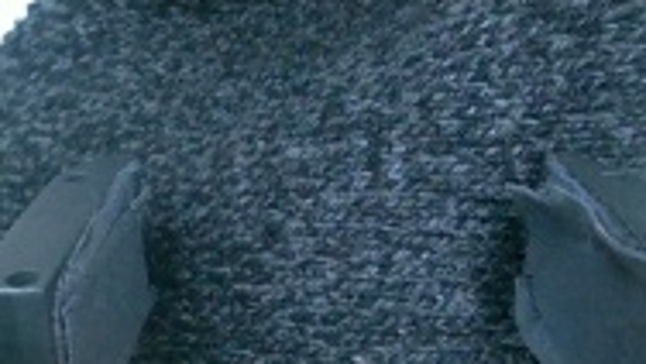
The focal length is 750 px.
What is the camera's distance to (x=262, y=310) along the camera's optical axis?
0.10 metres

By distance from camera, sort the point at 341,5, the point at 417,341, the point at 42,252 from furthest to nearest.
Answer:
the point at 341,5
the point at 417,341
the point at 42,252

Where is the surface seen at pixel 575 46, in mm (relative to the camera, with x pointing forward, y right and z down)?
(105, 34, -18)

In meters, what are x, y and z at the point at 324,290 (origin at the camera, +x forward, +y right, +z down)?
(0.095, 0.000, 0.014)

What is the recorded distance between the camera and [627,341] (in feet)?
0.25

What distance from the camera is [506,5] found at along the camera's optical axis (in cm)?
10.9

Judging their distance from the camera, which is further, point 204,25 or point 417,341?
point 204,25

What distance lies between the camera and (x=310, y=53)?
0.11 m

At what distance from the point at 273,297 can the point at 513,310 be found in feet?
0.10

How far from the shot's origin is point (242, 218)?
0.10 meters

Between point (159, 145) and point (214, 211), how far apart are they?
14 millimetres

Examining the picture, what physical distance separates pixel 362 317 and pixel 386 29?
0.140 feet

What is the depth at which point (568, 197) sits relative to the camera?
0.291 ft

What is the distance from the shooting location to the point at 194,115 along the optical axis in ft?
0.35

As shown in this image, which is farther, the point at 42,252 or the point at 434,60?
the point at 434,60

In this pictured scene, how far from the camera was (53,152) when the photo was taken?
0.10 m

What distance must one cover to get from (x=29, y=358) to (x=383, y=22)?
70 millimetres

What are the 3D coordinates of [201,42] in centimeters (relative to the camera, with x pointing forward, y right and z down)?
(11.3, -1.8, -2.1)

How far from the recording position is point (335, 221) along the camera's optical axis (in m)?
0.10

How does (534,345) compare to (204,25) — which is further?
(204,25)

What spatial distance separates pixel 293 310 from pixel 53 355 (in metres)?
0.04

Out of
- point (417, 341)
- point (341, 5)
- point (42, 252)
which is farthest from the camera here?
point (341, 5)

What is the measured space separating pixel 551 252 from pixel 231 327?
0.134ft
